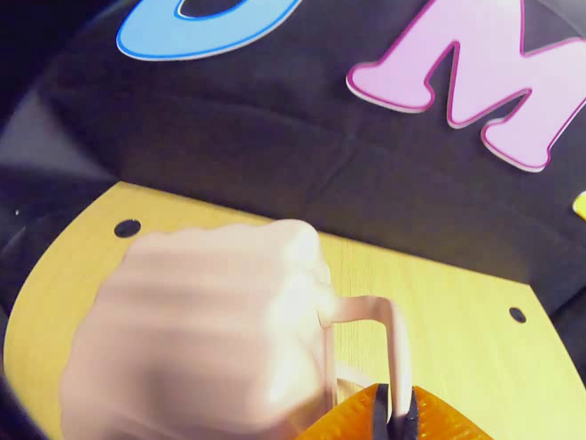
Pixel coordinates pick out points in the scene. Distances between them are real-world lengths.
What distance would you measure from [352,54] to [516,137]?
265mm

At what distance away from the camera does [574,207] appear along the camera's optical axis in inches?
12.79

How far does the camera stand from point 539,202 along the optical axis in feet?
1.150

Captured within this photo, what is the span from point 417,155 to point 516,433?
1.742 ft

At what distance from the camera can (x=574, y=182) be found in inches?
11.73

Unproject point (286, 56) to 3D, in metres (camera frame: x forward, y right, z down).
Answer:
(0.315, -0.032, -0.238)

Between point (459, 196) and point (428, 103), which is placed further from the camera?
point (459, 196)

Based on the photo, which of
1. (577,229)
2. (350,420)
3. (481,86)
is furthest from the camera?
(577,229)

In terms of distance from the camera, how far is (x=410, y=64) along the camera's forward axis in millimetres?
288

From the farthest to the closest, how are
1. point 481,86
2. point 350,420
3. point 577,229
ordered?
1. point 577,229
2. point 481,86
3. point 350,420

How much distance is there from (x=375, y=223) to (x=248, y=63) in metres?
0.372

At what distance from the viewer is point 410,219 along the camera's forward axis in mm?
468

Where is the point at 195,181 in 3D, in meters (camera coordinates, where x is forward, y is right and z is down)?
(0.511, -0.188, -0.084)

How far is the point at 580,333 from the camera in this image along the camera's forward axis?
1.455ft

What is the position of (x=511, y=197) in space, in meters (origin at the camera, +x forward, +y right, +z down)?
(0.369, 0.354, -0.057)

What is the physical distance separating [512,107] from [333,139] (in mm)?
259

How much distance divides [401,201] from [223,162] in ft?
1.016

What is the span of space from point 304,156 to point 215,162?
0.508 ft

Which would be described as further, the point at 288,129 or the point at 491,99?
the point at 288,129

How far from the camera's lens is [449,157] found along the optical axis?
369 millimetres

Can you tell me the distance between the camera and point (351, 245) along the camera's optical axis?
0.544 meters

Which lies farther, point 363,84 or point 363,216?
point 363,216

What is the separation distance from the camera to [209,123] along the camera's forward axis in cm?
40.9
